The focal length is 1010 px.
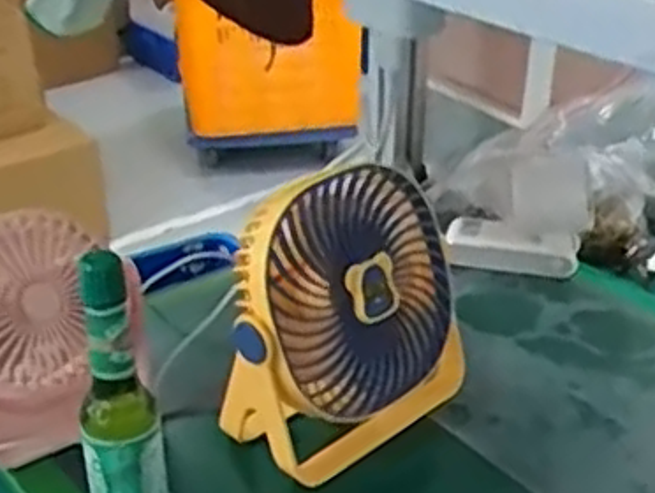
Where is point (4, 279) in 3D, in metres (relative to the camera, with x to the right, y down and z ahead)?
(-0.194, 0.020, 0.610)

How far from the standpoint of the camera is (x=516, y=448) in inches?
26.06

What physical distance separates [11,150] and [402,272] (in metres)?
1.44

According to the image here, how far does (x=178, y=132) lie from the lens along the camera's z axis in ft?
8.25

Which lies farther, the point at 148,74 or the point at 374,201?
the point at 148,74

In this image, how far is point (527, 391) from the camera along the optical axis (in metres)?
0.70

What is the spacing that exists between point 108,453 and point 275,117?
1.96 meters

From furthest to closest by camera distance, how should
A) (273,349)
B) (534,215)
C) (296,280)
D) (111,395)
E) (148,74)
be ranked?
(148,74), (534,215), (296,280), (273,349), (111,395)

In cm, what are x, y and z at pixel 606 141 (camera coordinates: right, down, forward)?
(24.8, -9.2, 90.5)

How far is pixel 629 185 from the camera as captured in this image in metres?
0.89

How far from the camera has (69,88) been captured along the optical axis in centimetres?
258.9

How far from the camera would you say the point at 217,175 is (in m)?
2.46

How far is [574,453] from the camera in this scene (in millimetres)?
663

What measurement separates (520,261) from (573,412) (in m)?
0.17

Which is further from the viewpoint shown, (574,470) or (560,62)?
(560,62)

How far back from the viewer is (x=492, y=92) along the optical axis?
1001 mm

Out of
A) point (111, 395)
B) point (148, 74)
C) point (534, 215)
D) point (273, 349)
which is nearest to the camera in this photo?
point (111, 395)

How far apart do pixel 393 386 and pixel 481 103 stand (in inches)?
17.61

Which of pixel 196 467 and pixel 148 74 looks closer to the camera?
pixel 196 467

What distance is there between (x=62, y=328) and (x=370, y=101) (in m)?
0.37

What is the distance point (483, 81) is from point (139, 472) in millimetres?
611

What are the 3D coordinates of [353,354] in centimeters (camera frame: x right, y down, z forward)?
(1.5, 6.5, 60.7)

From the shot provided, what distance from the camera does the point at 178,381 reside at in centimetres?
68.4
